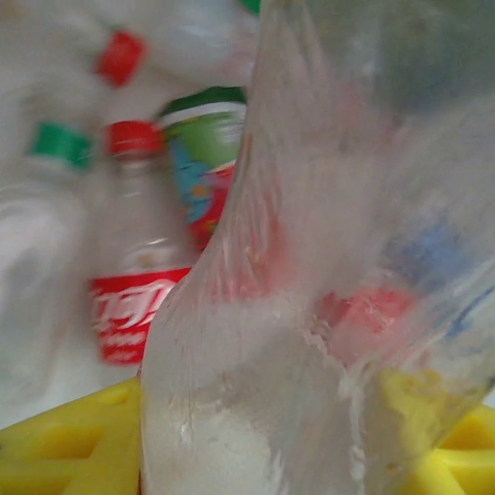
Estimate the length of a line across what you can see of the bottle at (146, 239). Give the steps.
Real span ≈ 13.0 cm
Endpoints: (133, 365), (158, 130)
Span in the image = sqrt((158 - 133)^2 + (365 - 130)^2) = 236 px
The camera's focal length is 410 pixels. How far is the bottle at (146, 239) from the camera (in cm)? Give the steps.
Distance = focal length * real span / span in the image = 410 * 13.0 / 236 = 22.6 cm
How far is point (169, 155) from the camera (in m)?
0.239
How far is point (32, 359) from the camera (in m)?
0.228
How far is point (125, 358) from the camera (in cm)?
20.7
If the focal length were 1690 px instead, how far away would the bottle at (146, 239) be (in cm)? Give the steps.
Distance = focal length * real span / span in the image = 1690 * 13.0 / 236 = 93.1 cm
